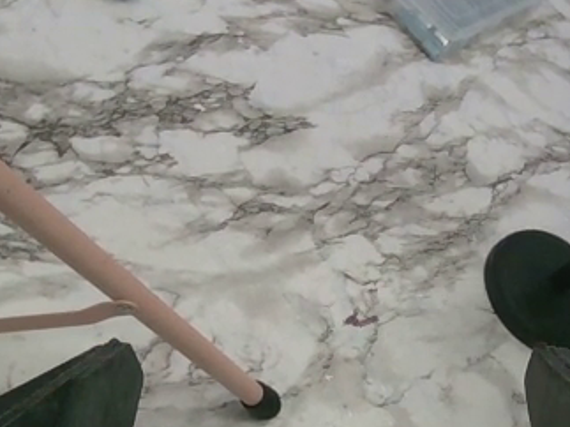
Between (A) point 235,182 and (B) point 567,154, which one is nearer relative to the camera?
(A) point 235,182

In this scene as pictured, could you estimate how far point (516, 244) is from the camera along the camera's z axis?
0.55m

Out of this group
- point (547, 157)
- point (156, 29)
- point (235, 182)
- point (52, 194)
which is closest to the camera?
point (52, 194)

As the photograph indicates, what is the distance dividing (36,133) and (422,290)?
286mm

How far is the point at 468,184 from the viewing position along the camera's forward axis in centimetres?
58.3

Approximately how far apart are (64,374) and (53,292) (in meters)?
0.31

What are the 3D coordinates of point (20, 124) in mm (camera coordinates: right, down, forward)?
(-170, -57, 476)

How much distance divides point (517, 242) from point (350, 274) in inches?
6.21

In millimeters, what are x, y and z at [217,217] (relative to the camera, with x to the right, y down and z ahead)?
(-45, 4, 484)

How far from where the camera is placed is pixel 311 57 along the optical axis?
0.60 m

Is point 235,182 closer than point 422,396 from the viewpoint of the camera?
No

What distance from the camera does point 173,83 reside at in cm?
53.9

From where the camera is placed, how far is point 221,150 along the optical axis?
518mm

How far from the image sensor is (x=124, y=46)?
0.54m

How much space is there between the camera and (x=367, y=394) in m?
0.44

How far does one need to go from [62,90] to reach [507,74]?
42.3 centimetres

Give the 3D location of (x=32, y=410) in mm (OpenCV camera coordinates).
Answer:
(-38, 30, 108)

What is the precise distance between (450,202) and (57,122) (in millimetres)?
302

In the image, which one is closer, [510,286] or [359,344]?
[359,344]

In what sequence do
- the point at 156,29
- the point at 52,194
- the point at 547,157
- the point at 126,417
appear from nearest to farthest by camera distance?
the point at 126,417, the point at 52,194, the point at 156,29, the point at 547,157

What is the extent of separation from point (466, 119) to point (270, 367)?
32.1 cm

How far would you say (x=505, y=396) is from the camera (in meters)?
0.48

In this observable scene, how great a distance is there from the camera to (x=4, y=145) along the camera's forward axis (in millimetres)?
464
